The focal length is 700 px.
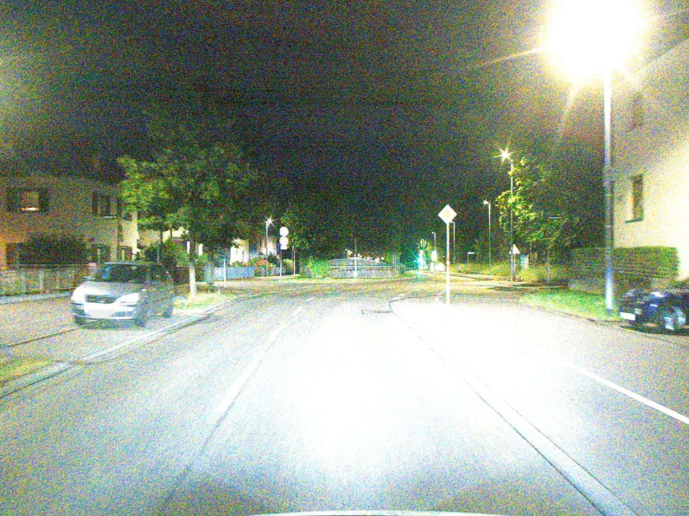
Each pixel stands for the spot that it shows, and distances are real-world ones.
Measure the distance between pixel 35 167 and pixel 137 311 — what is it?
87.5 feet

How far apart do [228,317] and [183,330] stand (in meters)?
3.68

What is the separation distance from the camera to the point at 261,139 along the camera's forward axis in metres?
32.8

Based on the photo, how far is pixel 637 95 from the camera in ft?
77.5

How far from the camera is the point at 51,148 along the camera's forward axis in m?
39.4

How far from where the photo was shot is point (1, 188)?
126 feet

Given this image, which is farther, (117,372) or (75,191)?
(75,191)

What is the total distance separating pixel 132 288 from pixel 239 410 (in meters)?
10.0

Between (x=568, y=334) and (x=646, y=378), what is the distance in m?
4.43

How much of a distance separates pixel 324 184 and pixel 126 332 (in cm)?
3795

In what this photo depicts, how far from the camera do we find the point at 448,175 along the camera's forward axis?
2160 centimetres

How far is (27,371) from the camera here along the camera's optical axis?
9291mm

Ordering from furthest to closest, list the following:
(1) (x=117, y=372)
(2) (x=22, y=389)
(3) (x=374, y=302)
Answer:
1. (3) (x=374, y=302)
2. (1) (x=117, y=372)
3. (2) (x=22, y=389)

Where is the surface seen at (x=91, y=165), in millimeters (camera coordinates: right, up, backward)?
(-15405, 5362, -42522)

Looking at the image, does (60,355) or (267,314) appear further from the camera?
(267,314)

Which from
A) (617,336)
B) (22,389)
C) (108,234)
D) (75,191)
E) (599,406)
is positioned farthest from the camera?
(108,234)

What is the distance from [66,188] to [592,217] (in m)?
29.8

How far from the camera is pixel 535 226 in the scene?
5349 centimetres

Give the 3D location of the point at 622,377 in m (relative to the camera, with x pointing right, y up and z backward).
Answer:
(3.37, -1.38, -8.40)

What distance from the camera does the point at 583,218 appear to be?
132 feet

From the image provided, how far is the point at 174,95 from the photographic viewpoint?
2390 cm

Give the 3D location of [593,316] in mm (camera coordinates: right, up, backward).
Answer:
(5520, -1238, -15409)

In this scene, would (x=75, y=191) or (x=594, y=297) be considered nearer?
(x=594, y=297)
